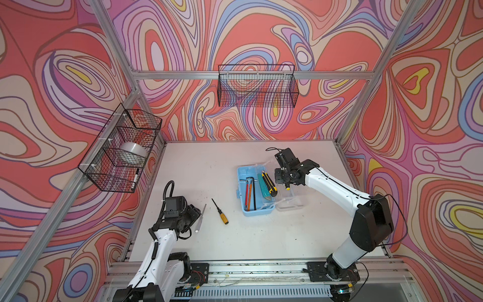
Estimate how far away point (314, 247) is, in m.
0.82
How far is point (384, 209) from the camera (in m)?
0.46
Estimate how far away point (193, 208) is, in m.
0.79
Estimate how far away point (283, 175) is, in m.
0.74
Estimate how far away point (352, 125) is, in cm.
115.2
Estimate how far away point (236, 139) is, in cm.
127.8
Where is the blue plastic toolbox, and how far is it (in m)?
(256, 193), 0.995 m
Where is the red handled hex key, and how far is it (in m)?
(246, 189), 1.009 m
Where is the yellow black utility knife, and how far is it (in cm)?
(273, 189), 90.0 cm
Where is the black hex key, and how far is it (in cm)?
(254, 194), 97.6 cm
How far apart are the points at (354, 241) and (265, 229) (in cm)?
42.8
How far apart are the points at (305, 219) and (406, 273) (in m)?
0.43
